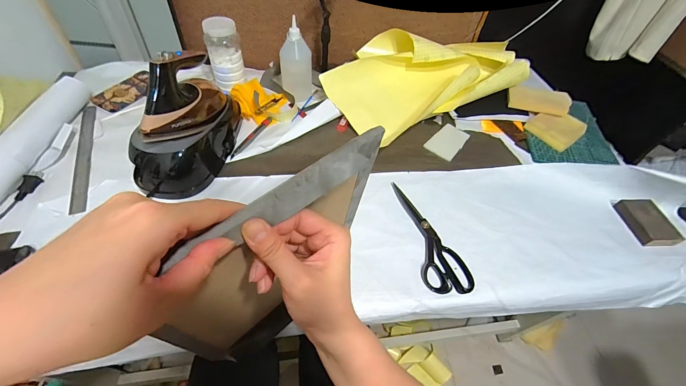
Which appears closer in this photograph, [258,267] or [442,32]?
[258,267]

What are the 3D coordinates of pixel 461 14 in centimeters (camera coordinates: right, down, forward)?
(32.7, -49.4, 82.4)

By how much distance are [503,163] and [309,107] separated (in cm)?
49.1

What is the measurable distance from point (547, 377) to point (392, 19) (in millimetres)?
1325

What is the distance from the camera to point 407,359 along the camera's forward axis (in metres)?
1.044

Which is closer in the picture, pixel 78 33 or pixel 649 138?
pixel 78 33

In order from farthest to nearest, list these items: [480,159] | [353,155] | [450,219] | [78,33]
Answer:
[78,33]
[480,159]
[450,219]
[353,155]

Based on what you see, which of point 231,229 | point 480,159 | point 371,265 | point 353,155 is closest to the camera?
point 231,229

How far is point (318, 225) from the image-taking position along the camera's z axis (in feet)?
0.803

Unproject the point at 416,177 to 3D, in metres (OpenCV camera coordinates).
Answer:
(0.160, -0.034, 0.656)

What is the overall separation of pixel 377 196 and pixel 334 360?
39.3 cm

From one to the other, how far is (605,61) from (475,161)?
678mm

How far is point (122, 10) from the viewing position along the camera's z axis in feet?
2.409

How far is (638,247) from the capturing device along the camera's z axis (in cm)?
58.3

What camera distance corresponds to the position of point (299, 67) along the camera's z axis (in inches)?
29.07

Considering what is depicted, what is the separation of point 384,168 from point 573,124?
53.8cm

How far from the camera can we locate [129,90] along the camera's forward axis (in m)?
0.764

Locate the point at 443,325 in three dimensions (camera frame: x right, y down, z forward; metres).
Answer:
(0.399, 0.527, 1.189)

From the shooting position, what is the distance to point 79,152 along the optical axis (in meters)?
0.629

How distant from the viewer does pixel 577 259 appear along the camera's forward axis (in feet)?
1.828

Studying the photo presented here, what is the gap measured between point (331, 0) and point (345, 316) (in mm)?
812

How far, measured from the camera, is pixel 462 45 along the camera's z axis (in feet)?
2.844
